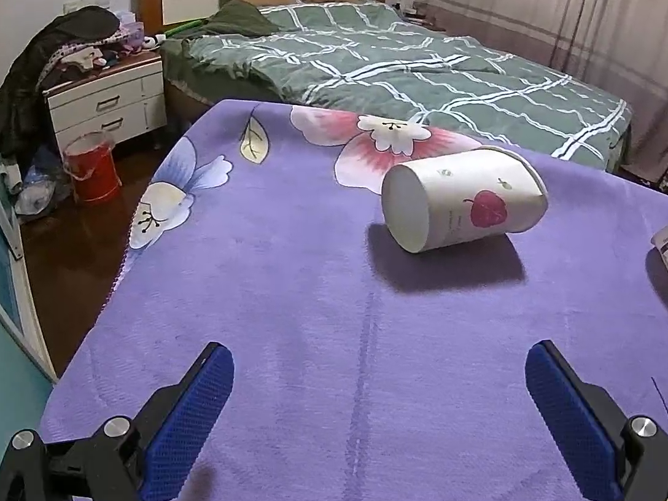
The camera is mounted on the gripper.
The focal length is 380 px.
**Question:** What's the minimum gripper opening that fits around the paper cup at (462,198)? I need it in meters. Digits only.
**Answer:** 0.052

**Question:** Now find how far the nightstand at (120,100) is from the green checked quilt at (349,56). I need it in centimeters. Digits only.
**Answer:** 104.8

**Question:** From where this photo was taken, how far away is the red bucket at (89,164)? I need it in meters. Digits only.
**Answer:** 1.186

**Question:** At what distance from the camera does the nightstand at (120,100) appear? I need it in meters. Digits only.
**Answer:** 1.317

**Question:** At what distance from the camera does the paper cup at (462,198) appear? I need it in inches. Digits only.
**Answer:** 7.9

